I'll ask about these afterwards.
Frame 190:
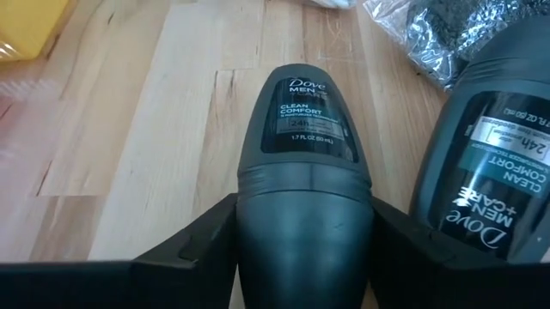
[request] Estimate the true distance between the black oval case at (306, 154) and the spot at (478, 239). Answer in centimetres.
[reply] 5.6 centimetres.
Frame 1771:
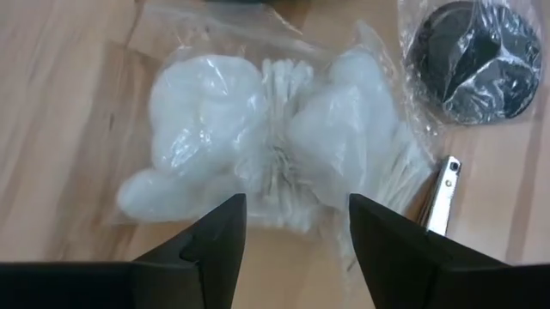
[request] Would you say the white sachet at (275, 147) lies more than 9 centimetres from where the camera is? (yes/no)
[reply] Yes.
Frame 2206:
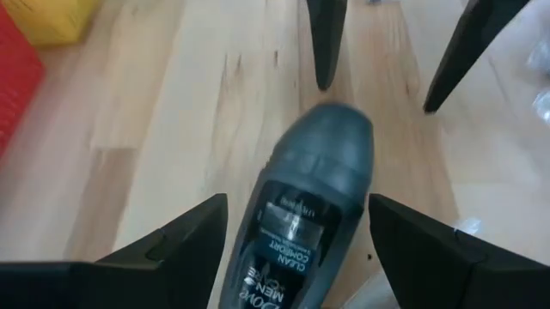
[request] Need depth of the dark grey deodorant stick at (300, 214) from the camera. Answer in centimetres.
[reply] 10.2 centimetres.
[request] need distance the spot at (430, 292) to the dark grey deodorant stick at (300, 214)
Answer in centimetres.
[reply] 4.6 centimetres.
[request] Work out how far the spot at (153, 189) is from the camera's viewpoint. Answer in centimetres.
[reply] 15.7 centimetres.
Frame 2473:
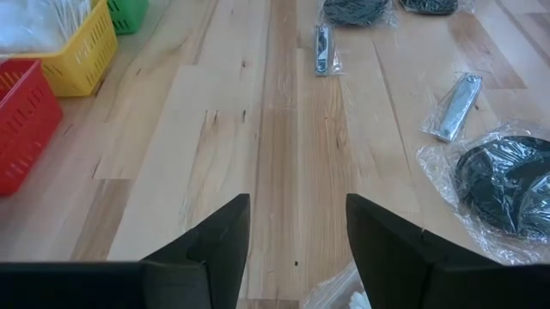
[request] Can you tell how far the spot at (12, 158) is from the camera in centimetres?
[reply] 21.3 centimetres.
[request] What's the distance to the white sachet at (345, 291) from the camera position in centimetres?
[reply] 17.0 centimetres.
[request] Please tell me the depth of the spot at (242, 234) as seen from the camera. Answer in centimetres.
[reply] 8.6 centimetres.
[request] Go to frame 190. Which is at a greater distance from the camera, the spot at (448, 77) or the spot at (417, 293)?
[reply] The spot at (448, 77).
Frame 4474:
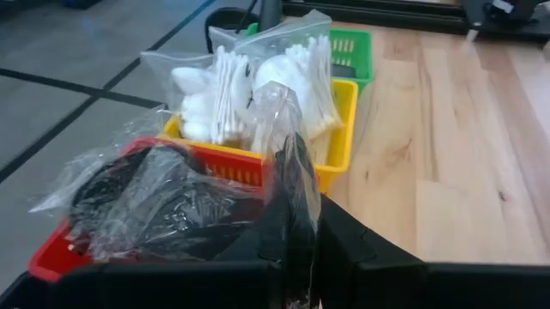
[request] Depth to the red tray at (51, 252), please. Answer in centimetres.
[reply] 16.6 centimetres.
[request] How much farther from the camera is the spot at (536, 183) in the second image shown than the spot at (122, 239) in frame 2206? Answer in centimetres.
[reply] 5.2 centimetres.
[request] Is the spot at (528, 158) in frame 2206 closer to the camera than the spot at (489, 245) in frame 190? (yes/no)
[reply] No.
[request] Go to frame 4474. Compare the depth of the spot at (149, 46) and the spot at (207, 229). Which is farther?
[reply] The spot at (149, 46).
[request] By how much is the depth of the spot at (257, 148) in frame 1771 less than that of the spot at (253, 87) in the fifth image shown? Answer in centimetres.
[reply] 10.0 centimetres.
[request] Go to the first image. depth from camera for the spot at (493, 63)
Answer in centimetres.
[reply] 9.7 centimetres.
